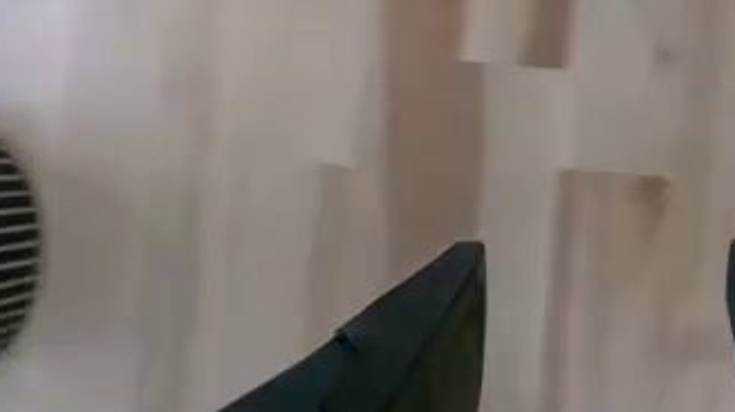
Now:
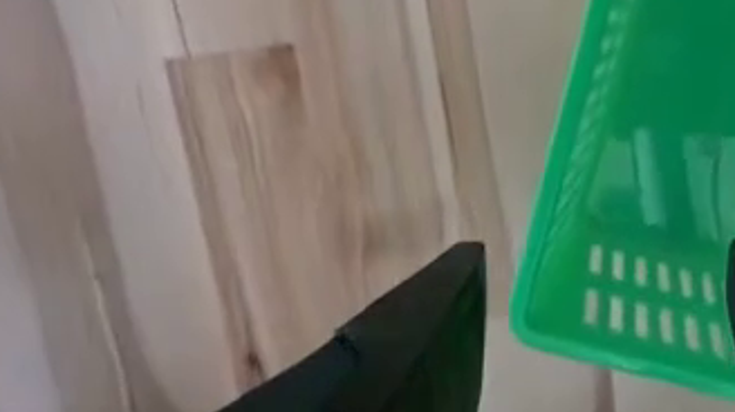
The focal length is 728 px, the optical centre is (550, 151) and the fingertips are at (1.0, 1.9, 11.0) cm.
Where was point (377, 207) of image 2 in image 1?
[698, 319]
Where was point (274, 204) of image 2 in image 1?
[613, 302]
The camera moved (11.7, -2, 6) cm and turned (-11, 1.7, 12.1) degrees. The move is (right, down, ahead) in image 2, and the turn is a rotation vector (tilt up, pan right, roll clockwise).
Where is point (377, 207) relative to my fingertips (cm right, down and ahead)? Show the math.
Same point in image 1: (698, 319)
Lens distortion: small
Without the rotation = (698, 319) rotated by (11, -1.7, -12.1) degrees = (689, 146)
Parallax in x = 689 - 377 = 312 px
Pixels from centre = 689 - 550 = 139 px
Depth = (focal length · move right - pixels from centre · move ahead) / parallax = (728 · 11.7 - 139 · 6) / 312 = (8517.6 - 834) / 312 = 7683.6 / 312 = 24.6 cm
Right of the camera = (x - centre x) · depth / focal length = (377 - 550) · 24.6 / 728 = -5.8 cm
Down from the camera = (y - centre y) · depth / focal length = (207 - 151) · 24.6 / 728 = 1.9 cm
From the fingertips = (right, down, depth) - fingertips = (-5.8, 1.9, 24.6) - (1.0, 1.9, 11.0) = (-6.8, 0.0, 13.6) cm
If I closed now, would that point be between the fingertips? no
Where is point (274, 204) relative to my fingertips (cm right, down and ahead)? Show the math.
Same point in image 1: (613, 302)
Lens distortion: small
Without the rotation = (613, 302) rotated by (11, -1.7, -12.1) degrees = (605, 147)
Parallax in x = 605 - 274 = 331 px
Pixels from centre = 605 - 550 = 55 px
Depth = (focal length · move right - pixels from centre · move ahead) / parallax = (728 · 11.7 - 55 · 6) / 331 = (8517.6 - 330) / 331 = 8187.6 / 331 = 24.7 cm
Right of the camera = (x - centre x) · depth / focal length = (274 - 550) · 24.7 / 728 = -9.4 cm
Down from the camera = (y - centre y) · depth / focal length = (204 - 151) · 24.7 / 728 = 1.8 cm
From the fingertips = (right, down, depth) - fingertips = (-9.4, 1.8, 24.7) - (1.0, 1.9, 11.0) = (-10.4, -0.1, 13.7) cm
If I closed now, would that point be between the fingertips? no
